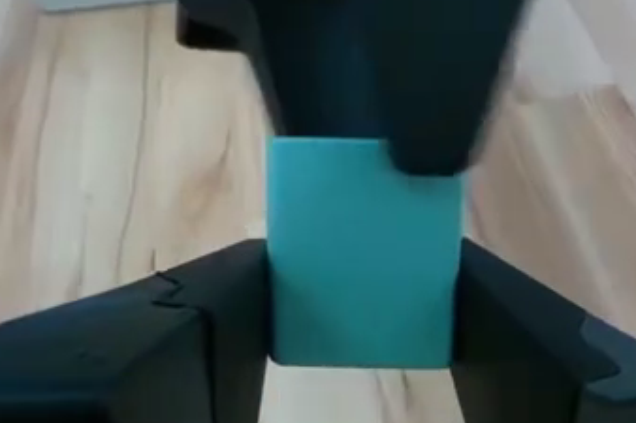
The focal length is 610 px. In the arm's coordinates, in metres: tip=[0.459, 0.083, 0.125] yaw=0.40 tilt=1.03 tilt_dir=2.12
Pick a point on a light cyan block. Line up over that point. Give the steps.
Light cyan block: at (365, 262)
Spot straight below the gripper: (350, 269)
Offset right in the image ≈ 0.005 m
Offset up in the image ≈ -0.007 m
Image right, in the arm's axes = (cos(yaw), sin(yaw)) = (cos(0.40), sin(0.40)) = (0.921, 0.389)
Image up, in the arm's axes = (-sin(yaw), cos(yaw)) = (-0.389, 0.921)
Move = offset right * image right + offset up * image up = 0.005 * (0.921, 0.389) + (-0.007) * (-0.389, 0.921) = (0.007, -0.005) m
Target = tip + move = (0.459, 0.083) + (0.007, -0.005) = (0.466, 0.078) m
Distance to move = sqrt(0.007^2 + (-0.005)^2) = 0.009 m
Lined up to begin with (within 0.02 m)? 0.009 < 0.02, so yes
